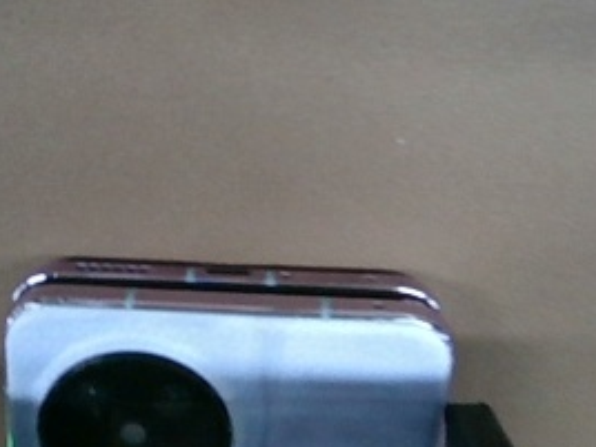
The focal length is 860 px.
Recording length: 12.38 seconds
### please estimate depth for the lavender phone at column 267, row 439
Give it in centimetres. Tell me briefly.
15 cm from the camera.

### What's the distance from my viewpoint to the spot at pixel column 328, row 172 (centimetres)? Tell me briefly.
The spot at pixel column 328, row 172 sits about 14 cm away.

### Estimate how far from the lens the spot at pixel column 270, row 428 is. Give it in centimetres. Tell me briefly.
Depth: 15 cm.

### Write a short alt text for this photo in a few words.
Pale phone on a plain brown surface

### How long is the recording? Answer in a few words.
12.38 seconds

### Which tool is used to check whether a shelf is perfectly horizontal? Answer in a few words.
A spirit level

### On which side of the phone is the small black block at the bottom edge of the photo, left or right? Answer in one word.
Right

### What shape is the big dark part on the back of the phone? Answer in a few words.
Round

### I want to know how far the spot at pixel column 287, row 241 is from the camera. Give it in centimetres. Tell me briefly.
Around 15 cm.

